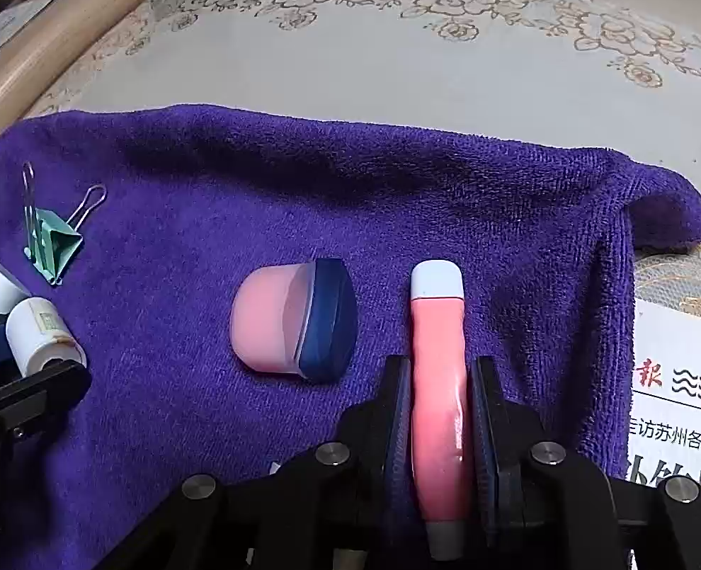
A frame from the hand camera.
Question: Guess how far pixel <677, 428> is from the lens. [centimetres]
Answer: Around 10.3 cm

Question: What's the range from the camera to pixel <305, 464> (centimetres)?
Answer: Around 7.7 cm

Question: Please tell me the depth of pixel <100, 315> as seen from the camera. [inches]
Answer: Around 6.2 in

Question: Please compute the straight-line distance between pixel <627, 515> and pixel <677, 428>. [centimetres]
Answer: Around 6.9 cm

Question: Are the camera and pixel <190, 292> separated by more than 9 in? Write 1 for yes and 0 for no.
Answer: 0

